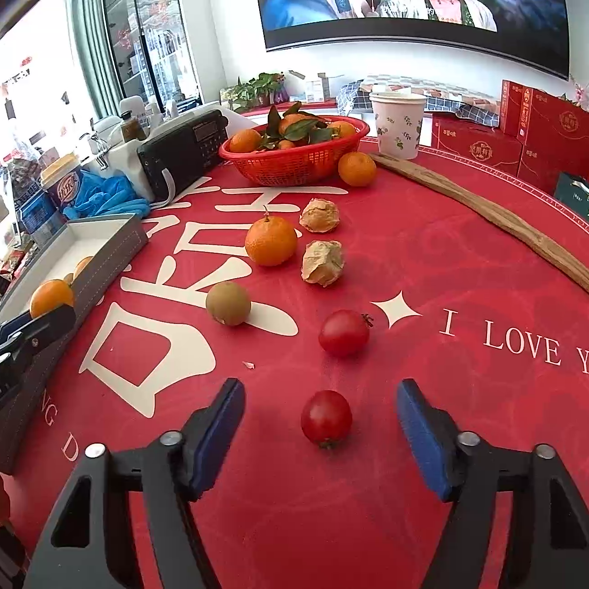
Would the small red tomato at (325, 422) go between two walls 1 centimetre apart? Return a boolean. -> False
